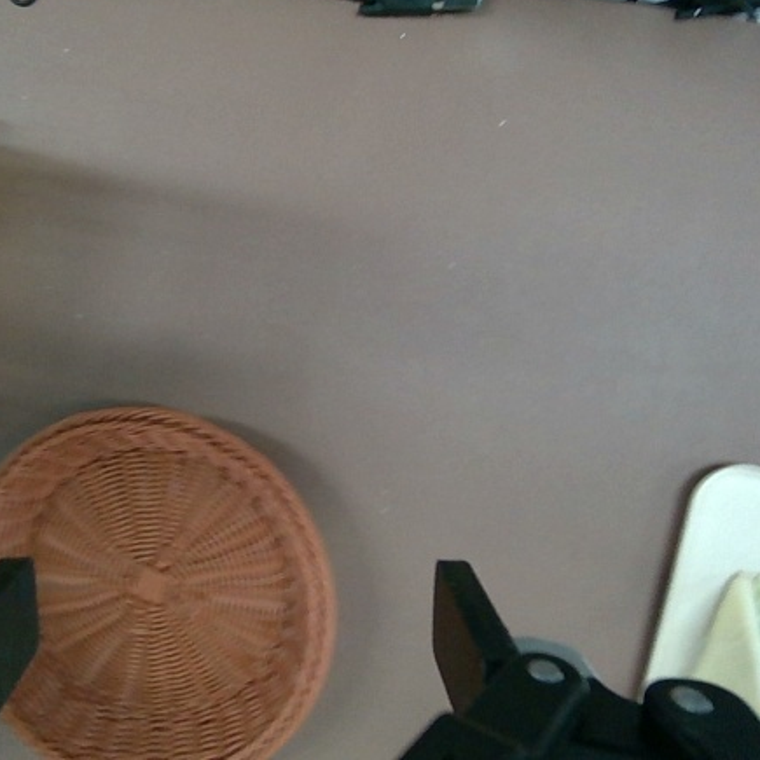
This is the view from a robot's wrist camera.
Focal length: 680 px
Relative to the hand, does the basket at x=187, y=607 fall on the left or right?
Left

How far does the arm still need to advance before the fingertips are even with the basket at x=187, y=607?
Around 0.342 m

